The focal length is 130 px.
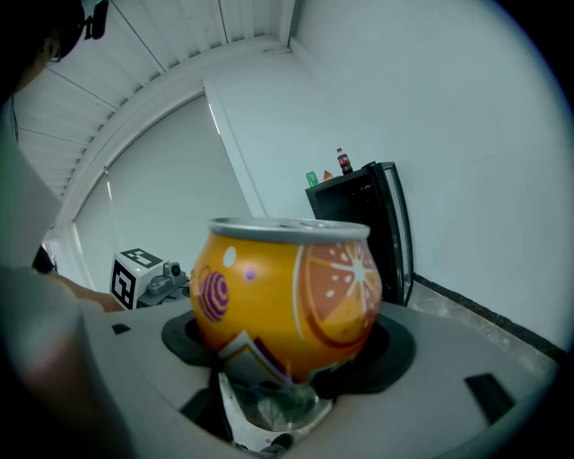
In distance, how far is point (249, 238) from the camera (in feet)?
0.257

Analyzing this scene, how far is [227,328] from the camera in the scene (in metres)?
0.070

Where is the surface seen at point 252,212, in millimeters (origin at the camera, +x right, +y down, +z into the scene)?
(-271, -124, 1035)

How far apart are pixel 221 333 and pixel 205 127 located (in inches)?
56.22

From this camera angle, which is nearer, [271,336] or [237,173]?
[271,336]

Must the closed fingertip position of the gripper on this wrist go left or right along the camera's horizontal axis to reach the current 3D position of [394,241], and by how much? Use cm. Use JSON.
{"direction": "right", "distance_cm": 60.4}

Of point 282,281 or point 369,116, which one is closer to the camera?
point 282,281

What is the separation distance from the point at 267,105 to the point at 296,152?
0.502 m

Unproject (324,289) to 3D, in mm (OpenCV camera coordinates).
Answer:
(21, 35, 73)

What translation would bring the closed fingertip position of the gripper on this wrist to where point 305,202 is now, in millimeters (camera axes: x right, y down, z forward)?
(143, -253, 892)

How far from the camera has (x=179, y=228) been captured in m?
0.984

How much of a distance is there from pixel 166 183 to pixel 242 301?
1.412 m

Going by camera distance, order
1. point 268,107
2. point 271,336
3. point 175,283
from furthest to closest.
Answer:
point 268,107
point 175,283
point 271,336

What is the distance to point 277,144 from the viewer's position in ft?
3.077

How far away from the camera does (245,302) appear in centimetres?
6.9

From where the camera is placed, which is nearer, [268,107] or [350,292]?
[350,292]

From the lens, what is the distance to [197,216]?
0.996m

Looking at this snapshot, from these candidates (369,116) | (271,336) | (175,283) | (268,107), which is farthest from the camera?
(268,107)

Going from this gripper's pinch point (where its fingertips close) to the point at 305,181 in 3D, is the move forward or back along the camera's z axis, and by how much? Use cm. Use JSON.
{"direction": "forward", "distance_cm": 86.2}

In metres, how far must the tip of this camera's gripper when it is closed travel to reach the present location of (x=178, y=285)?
0.181

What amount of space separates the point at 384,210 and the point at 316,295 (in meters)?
0.766

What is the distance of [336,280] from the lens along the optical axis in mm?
76

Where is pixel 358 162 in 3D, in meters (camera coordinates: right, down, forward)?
(0.530, -0.494, 0.886)

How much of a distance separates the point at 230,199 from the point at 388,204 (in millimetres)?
1053

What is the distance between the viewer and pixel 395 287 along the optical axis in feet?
2.349

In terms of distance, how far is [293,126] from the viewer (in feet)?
2.930
